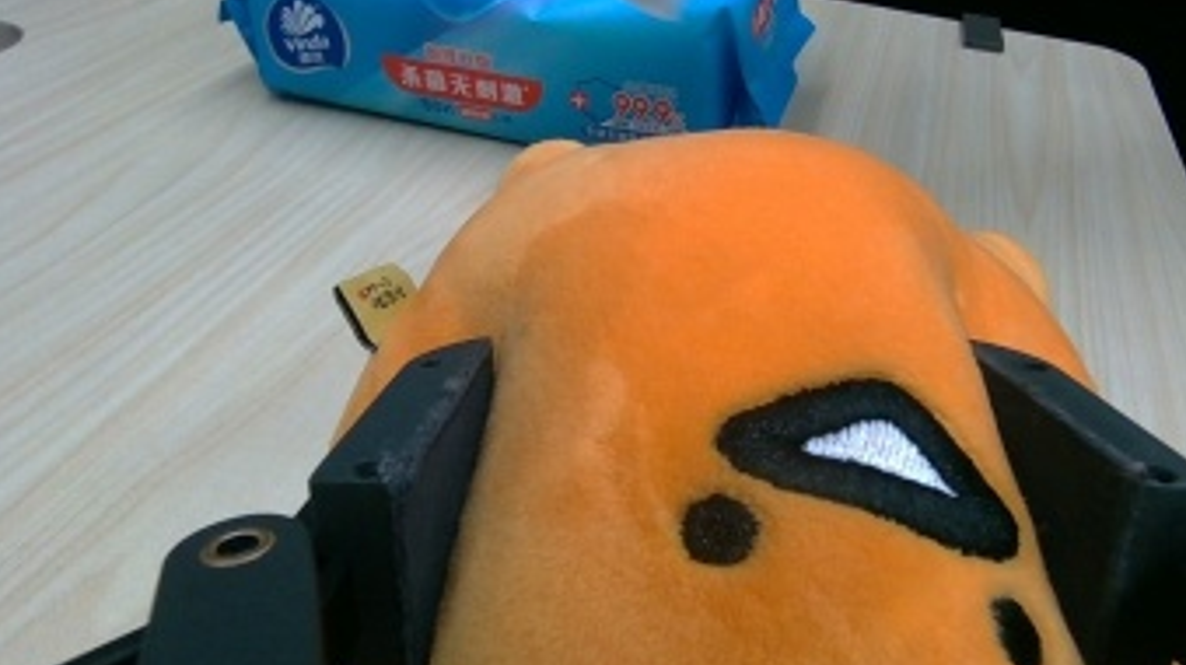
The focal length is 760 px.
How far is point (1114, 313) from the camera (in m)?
0.238
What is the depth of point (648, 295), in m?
0.084
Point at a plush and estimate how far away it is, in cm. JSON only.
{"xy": [750, 589], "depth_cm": 6.7}
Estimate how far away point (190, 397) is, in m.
0.189
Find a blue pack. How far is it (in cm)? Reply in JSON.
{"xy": [435, 22], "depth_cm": 25.8}
